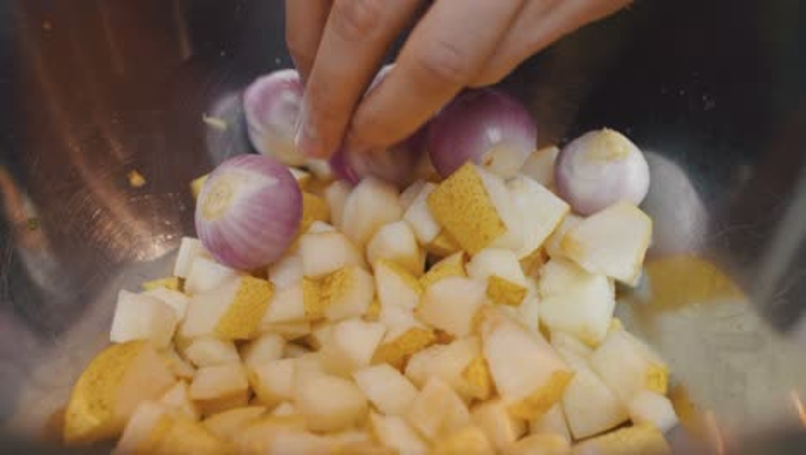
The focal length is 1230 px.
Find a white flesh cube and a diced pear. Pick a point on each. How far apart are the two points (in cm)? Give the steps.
White flesh cube: at (522, 362), depth ≈ 30.8 cm
Diced pear: at (114, 392), depth ≈ 31.2 cm
Gap in the image plane ≈ 10.3 cm
Depth gap = 31.2 − 30.8 = 0.4 cm
Distance = √(gap in the image plane² + depth gap²) = √(10.3² + 0.4²) = 10.3 cm
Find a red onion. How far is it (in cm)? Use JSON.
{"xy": [384, 159], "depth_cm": 36.0}
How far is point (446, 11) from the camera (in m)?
0.297
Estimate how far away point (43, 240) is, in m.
0.367
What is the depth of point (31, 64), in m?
0.388
